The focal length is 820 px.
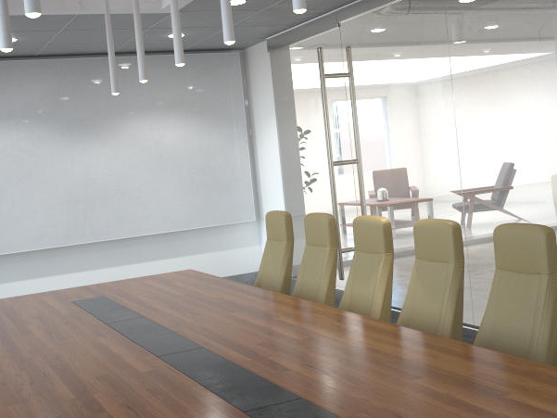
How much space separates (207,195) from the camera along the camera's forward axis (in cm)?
1172

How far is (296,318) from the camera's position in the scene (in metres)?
5.08

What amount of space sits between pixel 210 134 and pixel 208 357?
7.66m

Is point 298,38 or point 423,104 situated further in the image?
point 298,38

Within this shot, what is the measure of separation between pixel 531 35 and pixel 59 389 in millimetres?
4667

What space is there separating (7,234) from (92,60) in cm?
254

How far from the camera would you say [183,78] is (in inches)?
454

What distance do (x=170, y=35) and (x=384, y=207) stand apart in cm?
345

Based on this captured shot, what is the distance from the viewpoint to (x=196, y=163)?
11.6 m

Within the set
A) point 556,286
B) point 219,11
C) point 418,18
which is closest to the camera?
point 556,286

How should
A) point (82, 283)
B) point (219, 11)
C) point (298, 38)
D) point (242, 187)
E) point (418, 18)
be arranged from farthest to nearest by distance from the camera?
point (242, 187) > point (82, 283) > point (298, 38) > point (219, 11) > point (418, 18)

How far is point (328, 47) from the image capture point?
9692 mm

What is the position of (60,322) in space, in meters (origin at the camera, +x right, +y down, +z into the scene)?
(-1.51, 0.78, 5.78)

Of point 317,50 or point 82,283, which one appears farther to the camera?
point 82,283

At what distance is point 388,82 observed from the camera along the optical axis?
339 inches

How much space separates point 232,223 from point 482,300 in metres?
5.21

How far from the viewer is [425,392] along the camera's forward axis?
11.0 feet

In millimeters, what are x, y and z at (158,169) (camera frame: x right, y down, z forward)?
(-1669, -555, 11412)

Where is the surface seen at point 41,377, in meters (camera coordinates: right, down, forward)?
(-1.21, 0.86, 4.24)

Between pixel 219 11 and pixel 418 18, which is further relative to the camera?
pixel 219 11

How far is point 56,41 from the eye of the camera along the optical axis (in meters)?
9.76

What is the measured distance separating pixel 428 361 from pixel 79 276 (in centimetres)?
816

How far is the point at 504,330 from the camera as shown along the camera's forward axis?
448 centimetres
